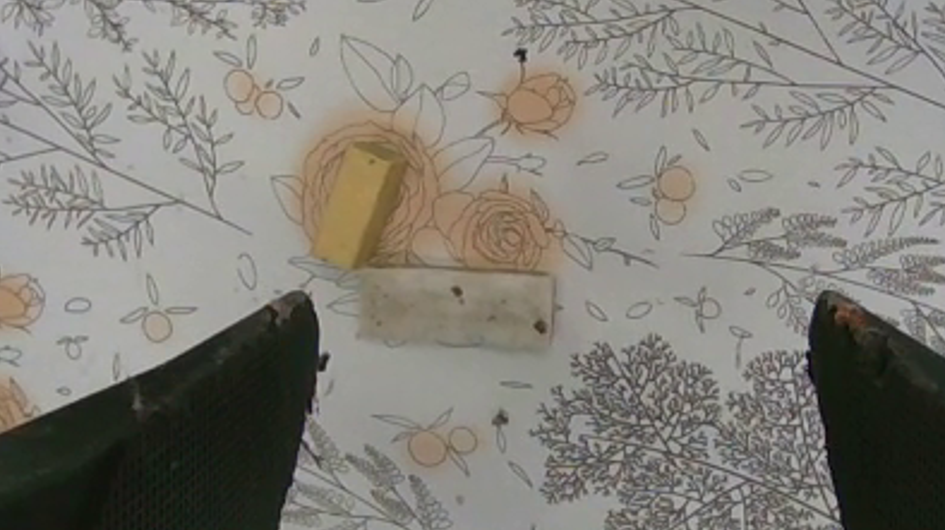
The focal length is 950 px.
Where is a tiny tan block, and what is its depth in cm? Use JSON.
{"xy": [368, 181], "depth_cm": 25.1}
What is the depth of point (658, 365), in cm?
27.1
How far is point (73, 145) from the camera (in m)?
0.280
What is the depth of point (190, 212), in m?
0.279
